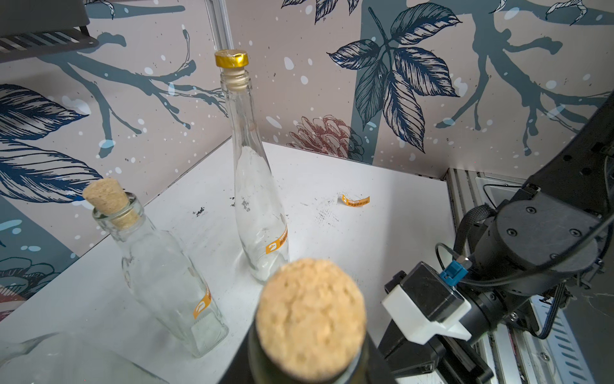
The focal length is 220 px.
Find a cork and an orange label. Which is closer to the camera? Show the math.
Cork: pixel (105, 195), depth ≈ 15.7 cm
Orange label: pixel (278, 243), depth ≈ 32.4 cm
Compare the depths: 15.7 < 32.4
Answer: cork
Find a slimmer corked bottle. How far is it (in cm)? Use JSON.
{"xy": [165, 282], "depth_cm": 20.6}
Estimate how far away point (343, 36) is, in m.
0.529
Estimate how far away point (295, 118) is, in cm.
73.5
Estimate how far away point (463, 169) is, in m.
0.633
